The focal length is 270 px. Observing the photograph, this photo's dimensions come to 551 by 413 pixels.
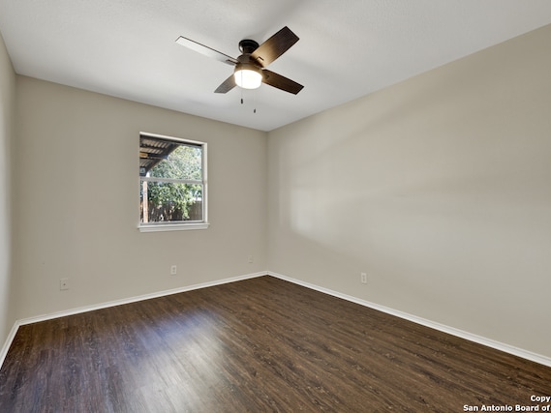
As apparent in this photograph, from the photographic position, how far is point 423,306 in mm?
2685

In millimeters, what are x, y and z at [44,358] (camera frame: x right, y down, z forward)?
(-1841, 1212, 2183)

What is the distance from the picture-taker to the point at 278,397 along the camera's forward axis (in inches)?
66.6

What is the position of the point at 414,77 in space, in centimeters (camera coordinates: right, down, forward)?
(147, -136, 274)

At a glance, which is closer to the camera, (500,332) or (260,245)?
(500,332)

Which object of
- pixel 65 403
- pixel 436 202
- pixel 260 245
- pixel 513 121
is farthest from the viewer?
pixel 260 245

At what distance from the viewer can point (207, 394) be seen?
173 centimetres

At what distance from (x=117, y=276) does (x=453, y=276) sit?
3750 millimetres

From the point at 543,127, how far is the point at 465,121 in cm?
55

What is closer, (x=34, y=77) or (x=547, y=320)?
(x=547, y=320)

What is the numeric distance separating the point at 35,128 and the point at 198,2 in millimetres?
2323

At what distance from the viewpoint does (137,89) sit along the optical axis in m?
3.11

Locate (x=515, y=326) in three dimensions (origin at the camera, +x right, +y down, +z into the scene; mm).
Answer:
(1976, 987, 2112)

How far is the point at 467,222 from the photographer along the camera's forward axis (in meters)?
2.40

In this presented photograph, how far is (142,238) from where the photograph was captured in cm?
353

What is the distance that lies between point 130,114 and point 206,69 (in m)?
1.42

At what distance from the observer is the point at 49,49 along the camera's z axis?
2368mm

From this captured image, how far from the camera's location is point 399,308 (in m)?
2.89

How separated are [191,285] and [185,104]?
2.53 metres

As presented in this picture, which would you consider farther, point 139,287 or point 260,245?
point 260,245

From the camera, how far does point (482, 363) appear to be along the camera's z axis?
6.52ft

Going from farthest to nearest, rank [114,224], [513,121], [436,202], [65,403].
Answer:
[114,224] > [436,202] > [513,121] > [65,403]

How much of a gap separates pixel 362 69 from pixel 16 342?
4.07 meters
